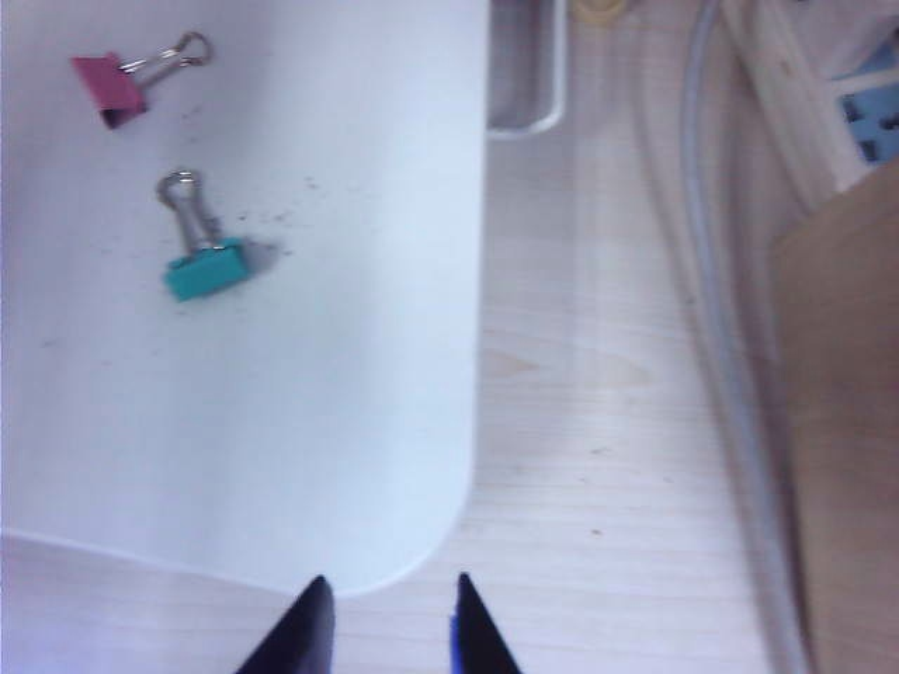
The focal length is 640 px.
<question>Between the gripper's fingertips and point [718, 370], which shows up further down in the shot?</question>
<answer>The gripper's fingertips are further down in the shot.</answer>
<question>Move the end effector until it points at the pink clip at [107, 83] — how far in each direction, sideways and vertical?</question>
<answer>Go 12.3 centimetres to the left and 3.7 centimetres up.</answer>
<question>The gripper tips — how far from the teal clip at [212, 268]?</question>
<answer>The fingertips are 15.5 centimetres from the teal clip at [212, 268].</answer>
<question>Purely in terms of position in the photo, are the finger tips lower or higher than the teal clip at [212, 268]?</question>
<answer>The finger tips are lower in the photo.</answer>
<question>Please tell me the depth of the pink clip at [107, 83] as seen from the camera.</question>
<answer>Estimated at 23.5 centimetres.</answer>
